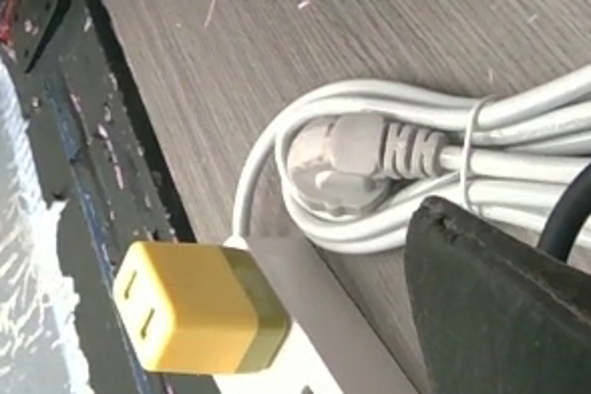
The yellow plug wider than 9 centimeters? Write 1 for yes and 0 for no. 0
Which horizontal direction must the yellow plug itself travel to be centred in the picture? Right.
